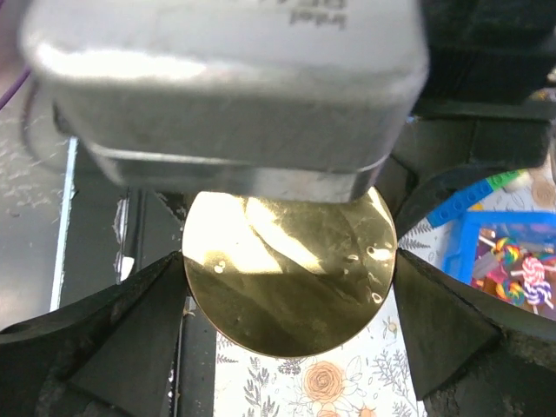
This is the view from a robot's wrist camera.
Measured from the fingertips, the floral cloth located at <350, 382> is 27.8 centimeters away.
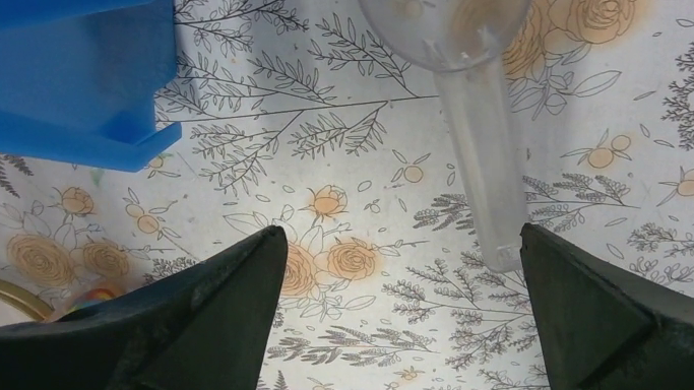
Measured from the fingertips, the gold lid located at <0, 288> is 27.8 centimeters away.
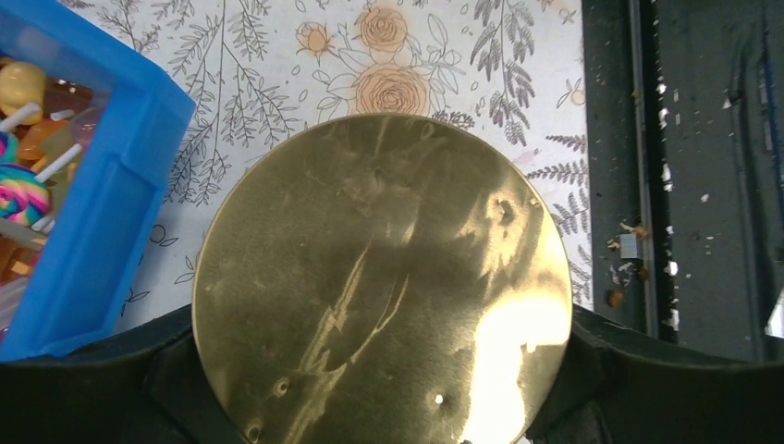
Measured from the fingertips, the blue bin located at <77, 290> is 11.8 centimeters away.
